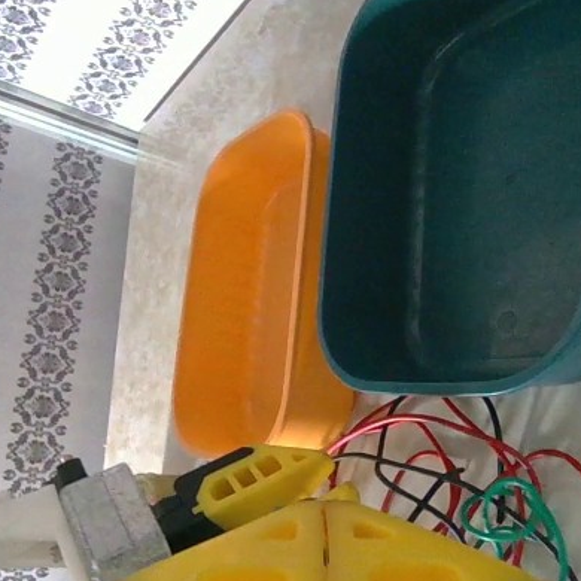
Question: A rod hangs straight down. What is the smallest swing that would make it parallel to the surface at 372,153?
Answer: 3°

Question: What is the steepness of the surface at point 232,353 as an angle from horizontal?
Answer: 83°

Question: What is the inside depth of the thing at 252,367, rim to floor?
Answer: 2.5 in

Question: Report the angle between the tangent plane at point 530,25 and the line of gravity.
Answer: 90°

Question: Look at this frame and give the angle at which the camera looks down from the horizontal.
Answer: 33°

